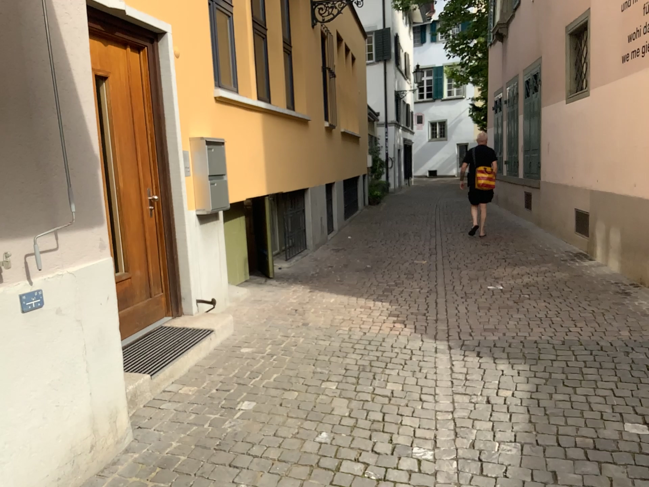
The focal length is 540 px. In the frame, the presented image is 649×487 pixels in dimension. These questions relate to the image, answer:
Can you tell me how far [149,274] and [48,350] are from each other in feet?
6.60

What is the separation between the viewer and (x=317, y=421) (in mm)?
3104

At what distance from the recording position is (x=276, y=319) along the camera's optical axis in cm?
491

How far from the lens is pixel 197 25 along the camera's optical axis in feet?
16.0

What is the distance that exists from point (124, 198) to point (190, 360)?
129 cm

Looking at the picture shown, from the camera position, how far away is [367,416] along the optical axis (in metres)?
3.17

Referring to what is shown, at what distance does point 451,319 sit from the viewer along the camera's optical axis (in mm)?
4930

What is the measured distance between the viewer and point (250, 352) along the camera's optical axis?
4.12 metres

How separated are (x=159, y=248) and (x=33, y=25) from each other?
2.37 m

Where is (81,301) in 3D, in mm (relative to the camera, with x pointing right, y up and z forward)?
(-1090, -266, 2484)

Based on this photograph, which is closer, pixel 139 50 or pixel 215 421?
pixel 215 421

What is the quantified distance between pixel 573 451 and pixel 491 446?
382mm

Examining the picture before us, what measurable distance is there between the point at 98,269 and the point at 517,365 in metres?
2.84

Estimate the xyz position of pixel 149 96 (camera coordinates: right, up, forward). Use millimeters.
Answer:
(-1342, 1166, 4293)

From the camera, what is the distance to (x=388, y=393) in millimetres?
3475

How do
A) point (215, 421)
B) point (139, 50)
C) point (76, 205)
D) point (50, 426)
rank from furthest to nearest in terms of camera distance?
point (139, 50) → point (215, 421) → point (76, 205) → point (50, 426)

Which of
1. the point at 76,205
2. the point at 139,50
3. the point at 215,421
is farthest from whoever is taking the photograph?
the point at 139,50

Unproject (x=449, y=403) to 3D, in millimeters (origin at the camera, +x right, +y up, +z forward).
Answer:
(793, -975, 3314)

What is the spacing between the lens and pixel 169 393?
11.1ft

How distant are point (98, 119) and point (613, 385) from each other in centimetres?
379

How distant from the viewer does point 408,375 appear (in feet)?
12.3

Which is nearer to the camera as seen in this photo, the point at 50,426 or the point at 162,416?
the point at 50,426
